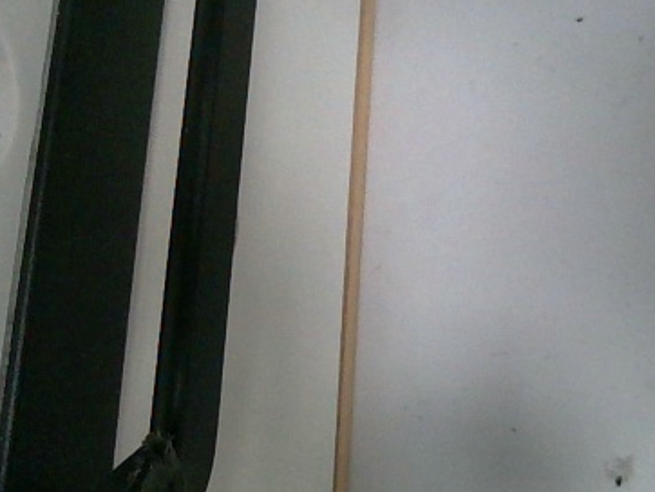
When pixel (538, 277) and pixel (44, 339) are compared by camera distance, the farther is pixel (538, 277).
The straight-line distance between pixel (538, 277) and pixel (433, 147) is 3 inches.
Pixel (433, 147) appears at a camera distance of 12 inches.
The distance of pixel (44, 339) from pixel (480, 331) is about 7 inches.
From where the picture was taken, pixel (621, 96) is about 11 inches away.
